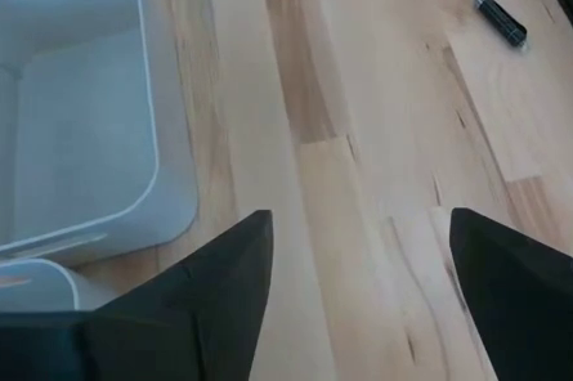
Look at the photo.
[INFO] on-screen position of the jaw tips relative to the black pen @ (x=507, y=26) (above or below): below
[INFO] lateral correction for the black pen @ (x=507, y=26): right: 12.9 cm
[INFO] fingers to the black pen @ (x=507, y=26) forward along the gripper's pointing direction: 23.0 cm
